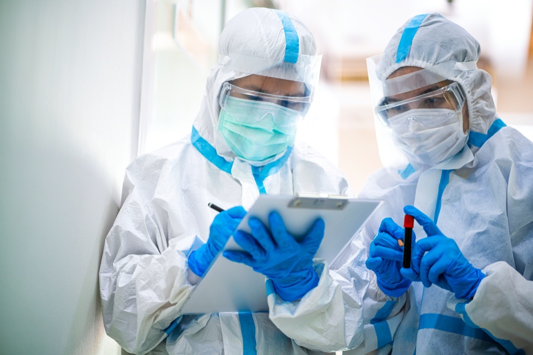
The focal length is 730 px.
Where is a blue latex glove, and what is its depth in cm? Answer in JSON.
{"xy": [280, 255], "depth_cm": 109.5}
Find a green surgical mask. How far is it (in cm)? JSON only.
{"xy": [256, 128], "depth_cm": 135.2}
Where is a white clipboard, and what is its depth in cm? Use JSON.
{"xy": [297, 222], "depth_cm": 109.8}
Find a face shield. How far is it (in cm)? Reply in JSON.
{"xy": [416, 113], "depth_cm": 138.8}
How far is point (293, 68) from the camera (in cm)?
137.3
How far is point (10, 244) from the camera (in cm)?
101.3
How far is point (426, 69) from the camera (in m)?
1.40
